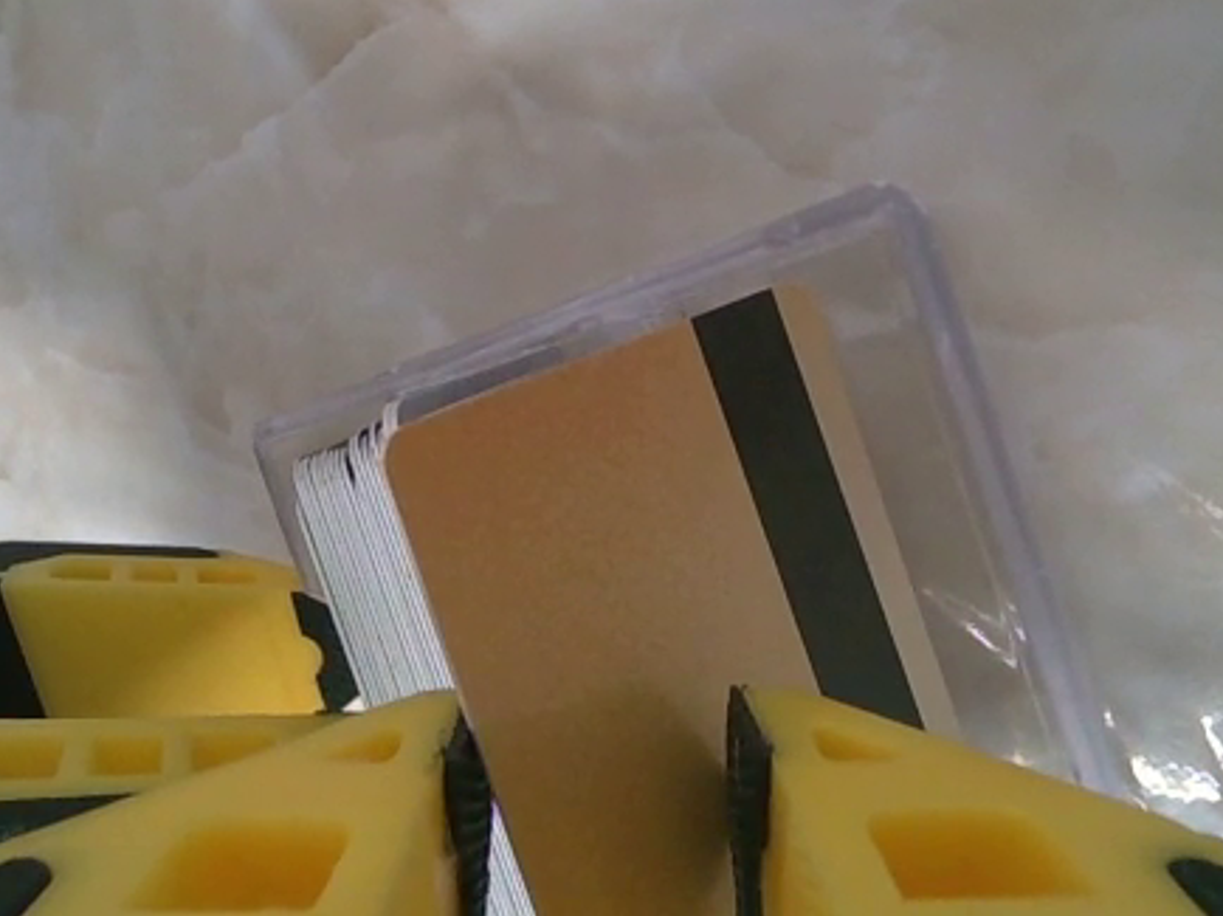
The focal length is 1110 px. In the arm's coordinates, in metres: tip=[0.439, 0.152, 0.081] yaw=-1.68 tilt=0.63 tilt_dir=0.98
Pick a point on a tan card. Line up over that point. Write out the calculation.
Tan card: pixel (632, 511)
Going straight down, the gripper lands at: (611, 743)
Gap right in the image ≈ 0.001 m
Gap up in the image ≈ 0.020 m
Image right, in the arm's axes = (cos(yaw), sin(yaw)) = (cos(-1.68), sin(-1.68)) = (-0.109, -0.994)
Image up, in the arm's axes = (-sin(yaw), cos(yaw)) = (0.994, -0.109)
Move = gap right × image right + gap up × image up = 0.001 × (-0.109, -0.994) + 0.020 × (0.994, -0.109) = (0.020, -0.003) m
Goal = tip + move = (0.439, 0.152) + (0.020, -0.003) = (0.459, 0.149) m
Length of the move = √(0.020² + (-0.003)²) = 0.02022 m
Lined up to begin with (within 0.02 m)? 0.02022 ≥ 0.02, so no
